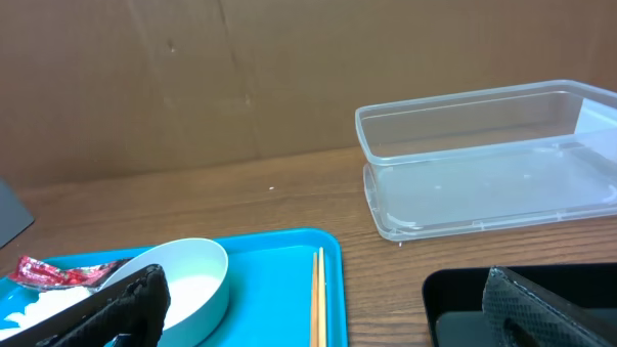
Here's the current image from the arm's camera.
Prompt: Would shoving the red wrapper rightward bring it closer to the middle of the picture?
Response: Yes.

Prompt: To tow the red wrapper closer to the centre of the photo, which side of it should the rope be tied to, right or left?
Response: Right.

